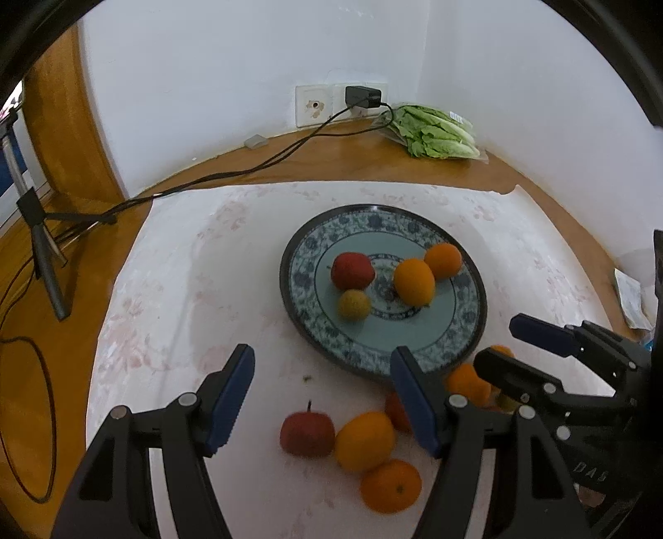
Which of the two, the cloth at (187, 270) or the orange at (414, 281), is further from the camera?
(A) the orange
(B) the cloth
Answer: (B)
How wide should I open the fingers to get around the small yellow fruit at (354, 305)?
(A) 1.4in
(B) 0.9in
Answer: (B)
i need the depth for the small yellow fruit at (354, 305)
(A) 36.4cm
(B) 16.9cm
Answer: (B)
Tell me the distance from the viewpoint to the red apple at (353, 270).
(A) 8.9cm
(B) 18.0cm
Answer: (B)
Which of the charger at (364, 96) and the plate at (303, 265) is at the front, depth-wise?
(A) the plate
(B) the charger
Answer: (A)
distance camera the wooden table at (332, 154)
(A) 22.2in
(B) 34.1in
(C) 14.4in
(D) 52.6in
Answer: (C)
